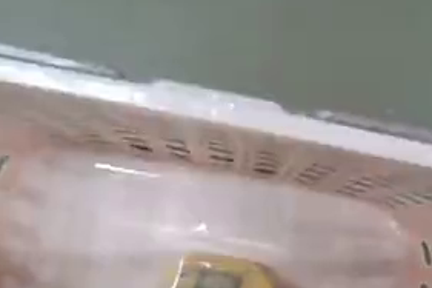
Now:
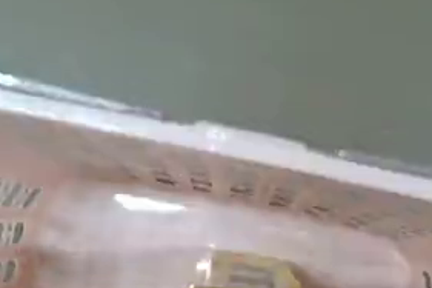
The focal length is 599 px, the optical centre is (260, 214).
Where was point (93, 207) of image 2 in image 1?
[67, 176]
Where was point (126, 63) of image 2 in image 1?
[99, 20]
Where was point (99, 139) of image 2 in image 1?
[49, 101]
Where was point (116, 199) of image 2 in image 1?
[93, 167]
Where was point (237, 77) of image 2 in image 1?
[220, 34]
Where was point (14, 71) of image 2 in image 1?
out of view
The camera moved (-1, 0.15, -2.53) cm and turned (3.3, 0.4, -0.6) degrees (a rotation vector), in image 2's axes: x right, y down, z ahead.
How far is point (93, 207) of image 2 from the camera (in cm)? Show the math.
Same point in image 1: (67, 176)
Lens distortion: small
Without the rotation = (67, 176) rotated by (-3.3, -0.4, 0.6) degrees = (63, 208)
Parallax in x = 63 - 93 = -30 px
Pixels from centre = 63 - 260 = -197 px
Depth = (focal length * move right - pixels from centre * move ahead) / parallax = (599 * (-1) - (-197) * (-2.53)) / (-30) = (-599 - 498.41) / (-30) = -1097.41 / (-30) = 36.6 cm
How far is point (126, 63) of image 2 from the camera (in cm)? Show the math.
Same point in image 1: (99, 20)
Lens distortion: small
Without the rotation = (99, 20) rotated by (-3.3, -0.4, 0.6) degrees = (99, 55)
Parallax in x = 99 - 126 = -27 px
Pixels from centre = 99 - 260 = -161 px
Depth = (focal length * move right - pixels from centre * move ahead) / parallax = (599 * (-1) - (-161) * (-2.53)) / (-27) = (-599 - 407.33) / (-27) = -1006.33 / (-27) = 37.3 cm
